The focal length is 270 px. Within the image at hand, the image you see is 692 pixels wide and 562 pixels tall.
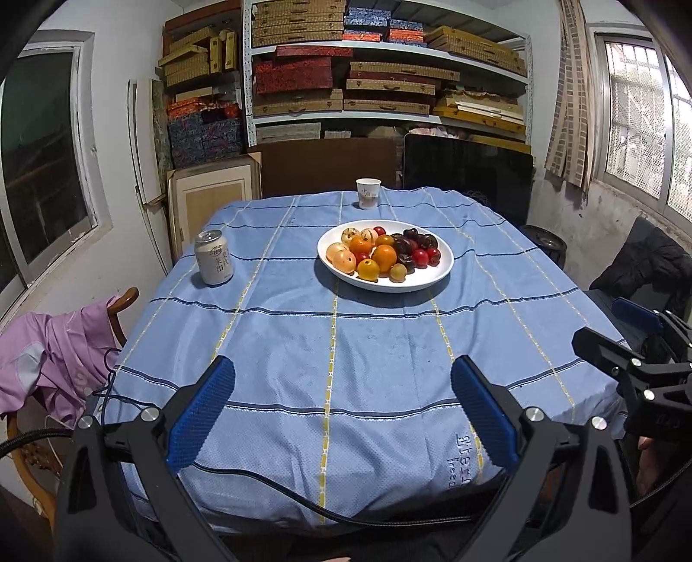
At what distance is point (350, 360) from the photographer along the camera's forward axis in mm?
324

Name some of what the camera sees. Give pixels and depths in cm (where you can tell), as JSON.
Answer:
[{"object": "fruits", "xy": [383, 255], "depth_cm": 44.9}, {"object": "can", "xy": [213, 257], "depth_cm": 43.0}, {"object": "table", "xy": [389, 346], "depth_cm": 34.3}, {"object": "paper cup", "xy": [368, 193], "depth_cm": 73.9}, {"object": "white plate", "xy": [426, 281]}]

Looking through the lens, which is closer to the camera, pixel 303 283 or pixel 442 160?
pixel 303 283

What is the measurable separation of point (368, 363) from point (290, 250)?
330 millimetres

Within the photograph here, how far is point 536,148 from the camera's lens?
138.3 cm

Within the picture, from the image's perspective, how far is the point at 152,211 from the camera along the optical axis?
4.386ft

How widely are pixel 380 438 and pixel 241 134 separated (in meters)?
1.759

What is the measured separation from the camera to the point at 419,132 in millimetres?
1424

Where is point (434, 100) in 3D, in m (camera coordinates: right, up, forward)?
(0.603, 1.210, 1.354)

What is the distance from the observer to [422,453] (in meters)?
0.211

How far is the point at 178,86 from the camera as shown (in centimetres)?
115.7

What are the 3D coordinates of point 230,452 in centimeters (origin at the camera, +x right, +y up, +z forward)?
(-11.3, -17.1, 21.4)

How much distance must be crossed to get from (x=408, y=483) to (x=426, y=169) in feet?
5.265

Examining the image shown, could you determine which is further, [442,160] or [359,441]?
[442,160]

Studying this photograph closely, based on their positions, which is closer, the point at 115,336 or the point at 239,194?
the point at 115,336

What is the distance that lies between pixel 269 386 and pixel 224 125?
1.709 m

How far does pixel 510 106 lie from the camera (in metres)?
1.272

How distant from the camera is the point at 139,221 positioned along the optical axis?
1217 mm
